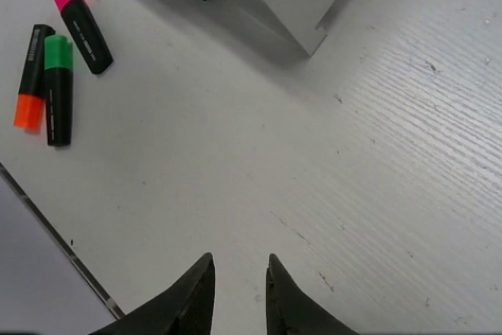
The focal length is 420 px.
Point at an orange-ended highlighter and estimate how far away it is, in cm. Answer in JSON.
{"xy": [30, 94], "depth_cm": 40.8}
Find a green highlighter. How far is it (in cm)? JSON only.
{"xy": [58, 75], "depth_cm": 39.3}
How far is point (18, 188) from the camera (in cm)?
43.5
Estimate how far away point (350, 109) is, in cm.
28.3
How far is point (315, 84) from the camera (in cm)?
29.5
